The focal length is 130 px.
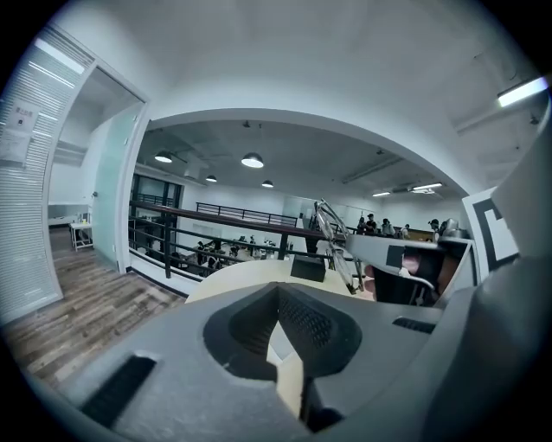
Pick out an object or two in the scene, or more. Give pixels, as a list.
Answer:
- glasses [334,243]

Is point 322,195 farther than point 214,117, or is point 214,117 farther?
point 322,195

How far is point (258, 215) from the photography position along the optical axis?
6.955 metres

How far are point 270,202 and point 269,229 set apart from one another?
5751 millimetres

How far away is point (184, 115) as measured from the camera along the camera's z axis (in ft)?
3.705

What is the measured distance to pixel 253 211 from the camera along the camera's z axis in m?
6.813

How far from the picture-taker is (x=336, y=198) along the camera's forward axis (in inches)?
259.66

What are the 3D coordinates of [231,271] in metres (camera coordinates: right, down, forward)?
(-0.249, 0.282, 0.688)

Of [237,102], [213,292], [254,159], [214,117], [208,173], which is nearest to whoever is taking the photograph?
[213,292]

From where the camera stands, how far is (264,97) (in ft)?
3.484

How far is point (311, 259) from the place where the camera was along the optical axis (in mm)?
893

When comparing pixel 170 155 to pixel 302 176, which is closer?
pixel 170 155

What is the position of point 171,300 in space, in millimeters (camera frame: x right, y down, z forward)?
(-1160, 894, 1100)

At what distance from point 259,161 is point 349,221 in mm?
6181

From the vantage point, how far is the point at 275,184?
645.4 centimetres

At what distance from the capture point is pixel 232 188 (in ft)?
21.753

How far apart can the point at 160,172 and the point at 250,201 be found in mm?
4310

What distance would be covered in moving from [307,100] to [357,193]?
270.73 inches
